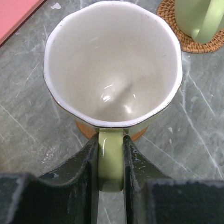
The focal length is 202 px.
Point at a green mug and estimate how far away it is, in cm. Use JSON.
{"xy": [111, 61], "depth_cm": 16.4}
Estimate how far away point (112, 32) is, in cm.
14.3
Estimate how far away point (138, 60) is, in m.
0.16
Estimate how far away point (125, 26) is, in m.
0.14
